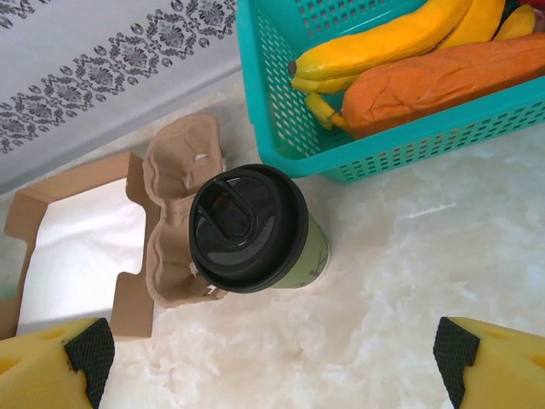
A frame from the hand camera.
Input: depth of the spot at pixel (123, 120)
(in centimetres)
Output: 52.5
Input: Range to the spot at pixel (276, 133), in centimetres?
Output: 26.2
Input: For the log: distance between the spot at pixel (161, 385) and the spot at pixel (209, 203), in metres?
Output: 0.218
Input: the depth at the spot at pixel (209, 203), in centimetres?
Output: 23.0
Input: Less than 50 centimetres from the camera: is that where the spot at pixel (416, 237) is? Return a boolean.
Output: True
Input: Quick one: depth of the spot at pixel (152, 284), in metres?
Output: 0.318
